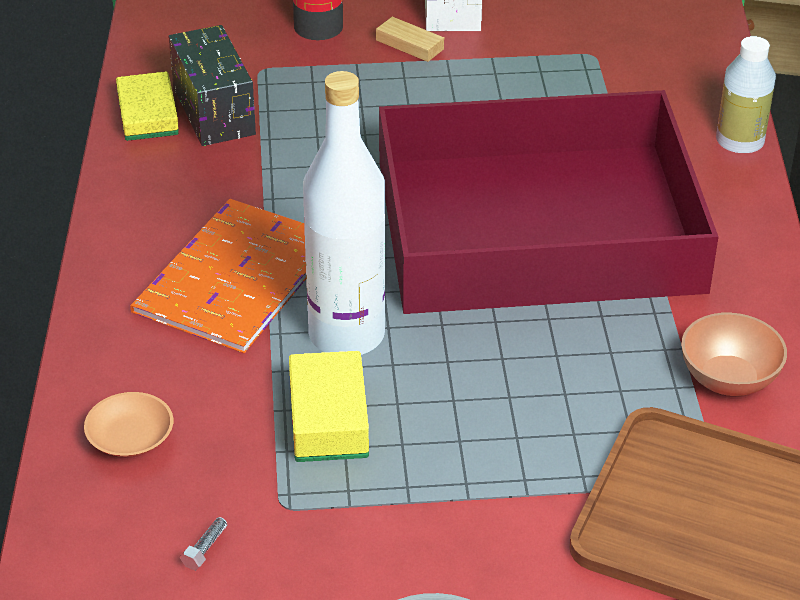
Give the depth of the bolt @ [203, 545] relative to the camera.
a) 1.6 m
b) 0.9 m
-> a
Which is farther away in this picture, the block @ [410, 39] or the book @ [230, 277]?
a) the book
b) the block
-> b
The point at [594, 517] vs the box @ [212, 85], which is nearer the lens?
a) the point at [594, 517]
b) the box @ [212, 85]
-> a
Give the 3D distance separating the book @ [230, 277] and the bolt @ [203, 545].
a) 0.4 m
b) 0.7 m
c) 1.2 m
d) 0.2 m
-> a
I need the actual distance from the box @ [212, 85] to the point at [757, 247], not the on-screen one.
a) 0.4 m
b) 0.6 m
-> b
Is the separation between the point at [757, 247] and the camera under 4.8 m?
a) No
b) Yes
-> b
